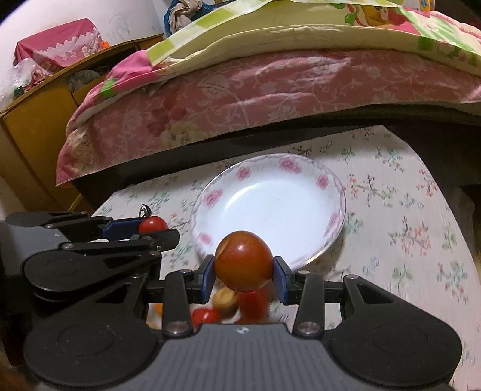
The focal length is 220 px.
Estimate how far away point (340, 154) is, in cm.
31.3
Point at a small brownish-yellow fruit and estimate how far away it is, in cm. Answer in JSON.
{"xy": [224, 300], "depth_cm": 20.3}
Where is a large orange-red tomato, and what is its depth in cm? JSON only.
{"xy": [244, 263], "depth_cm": 12.2}
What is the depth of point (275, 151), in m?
0.34
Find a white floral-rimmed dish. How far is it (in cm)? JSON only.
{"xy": [286, 198], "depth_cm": 28.1}
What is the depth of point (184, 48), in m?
0.27
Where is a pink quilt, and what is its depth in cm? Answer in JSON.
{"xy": [258, 90], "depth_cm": 29.0}
